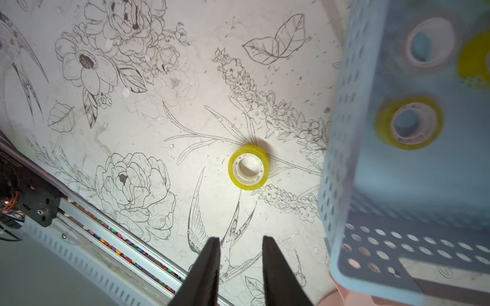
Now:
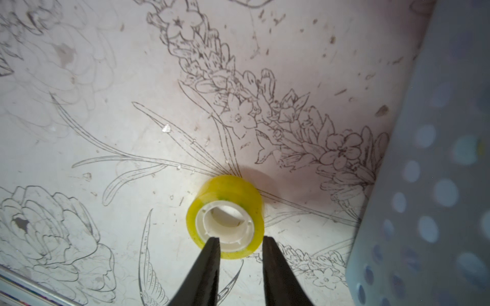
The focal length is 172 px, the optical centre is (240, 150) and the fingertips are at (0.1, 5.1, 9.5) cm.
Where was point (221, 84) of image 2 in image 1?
[249, 97]
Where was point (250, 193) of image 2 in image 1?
[263, 153]
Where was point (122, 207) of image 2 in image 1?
[187, 165]
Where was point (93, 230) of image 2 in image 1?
[166, 181]
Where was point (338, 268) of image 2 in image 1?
[314, 206]
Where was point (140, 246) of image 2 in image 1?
[194, 193]
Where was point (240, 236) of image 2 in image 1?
[255, 177]
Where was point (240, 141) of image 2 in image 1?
[257, 125]
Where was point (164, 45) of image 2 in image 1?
[224, 79]
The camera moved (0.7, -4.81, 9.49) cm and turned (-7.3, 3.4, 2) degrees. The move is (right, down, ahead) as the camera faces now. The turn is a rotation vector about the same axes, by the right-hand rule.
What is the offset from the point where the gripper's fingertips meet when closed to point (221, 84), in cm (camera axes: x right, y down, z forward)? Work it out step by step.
In image 1: (249, 97)
Lens distortion: small
Without the rotation = (249, 97) rotated by (7.3, -3.4, -2) degrees = (237, 72)
Disparity in x = 237 - 221 = 16 px
Pixels from centre = 237 - 240 = -3 px
Depth = (focal length * move right - pixels from centre * move ahead) / disparity = (172 * 0.7 - (-3) * 9.49) / 16 = (120.4 - (-28.47)) / 16 = 148.87 / 16 = 9.3 cm
Right of the camera ~ -1.0 cm
Down from the camera ~ -3.3 cm
Offset = (right, down, depth) - fingertips = (-1.0, -3.3, 9.3) - (0.1, 5.1, 9.5) = (-1.1, -8.4, -0.2) cm
Between the fingers? no
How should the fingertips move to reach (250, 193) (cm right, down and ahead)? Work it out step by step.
In image 1: (263, 153)
Lens distortion: small
Without the rotation = (263, 153) rotated by (7.3, -3.4, -2) degrees = (252, 130)
Disparity in y = 130 - 193 = -63 px
Pixels from centre = 130 - 150 = -20 px
Depth = (focal length * move down - pixels from centre * move ahead) / disparity = (172 * (-4.81) - (-20) * 9.49) / (-63) = (-827.32 - (-189.8)) / (-63) = -637.52 / (-63) = 10.1 cm
Right of the camera ~ 0.6 cm
Down from the camera ~ 2.3 cm
Offset = (right, down, depth) - fingertips = (0.6, 2.3, 10.1) - (0.1, 5.1, 9.5) = (0.5, -2.8, 0.6) cm
Between the fingers? no
